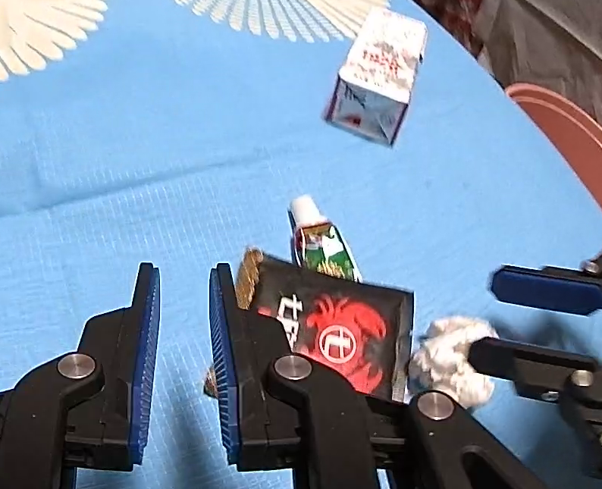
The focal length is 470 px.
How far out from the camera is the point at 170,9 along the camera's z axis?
32.3 cm

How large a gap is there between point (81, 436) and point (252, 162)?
0.689 ft

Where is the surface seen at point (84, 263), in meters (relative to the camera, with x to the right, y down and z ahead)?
(-0.098, 0.011, 0.198)

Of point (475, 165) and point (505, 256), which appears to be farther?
point (475, 165)

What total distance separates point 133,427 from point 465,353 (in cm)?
16.1

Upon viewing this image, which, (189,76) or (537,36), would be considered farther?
(537,36)

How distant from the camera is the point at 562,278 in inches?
7.26

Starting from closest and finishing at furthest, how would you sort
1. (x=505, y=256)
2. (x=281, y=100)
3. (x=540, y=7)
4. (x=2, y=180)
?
(x=2, y=180)
(x=505, y=256)
(x=281, y=100)
(x=540, y=7)

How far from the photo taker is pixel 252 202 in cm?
24.5

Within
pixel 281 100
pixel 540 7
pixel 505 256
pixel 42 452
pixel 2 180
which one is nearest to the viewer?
pixel 42 452

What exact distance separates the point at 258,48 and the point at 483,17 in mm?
473

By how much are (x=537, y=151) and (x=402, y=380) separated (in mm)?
235

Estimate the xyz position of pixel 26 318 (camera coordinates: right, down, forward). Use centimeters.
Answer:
(-11.4, 3.6, 17.4)

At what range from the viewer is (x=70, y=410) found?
69mm

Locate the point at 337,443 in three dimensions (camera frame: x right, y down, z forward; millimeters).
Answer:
(7, 31, 68)

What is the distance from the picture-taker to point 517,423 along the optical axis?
21.3cm

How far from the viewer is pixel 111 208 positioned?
0.216 metres

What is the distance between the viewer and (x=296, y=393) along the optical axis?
7.9 cm

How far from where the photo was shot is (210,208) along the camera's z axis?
0.234 metres

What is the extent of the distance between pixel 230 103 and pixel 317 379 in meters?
0.234

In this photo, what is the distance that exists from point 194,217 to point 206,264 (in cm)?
2.7

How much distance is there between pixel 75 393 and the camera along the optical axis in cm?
7.0

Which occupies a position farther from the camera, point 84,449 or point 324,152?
point 324,152
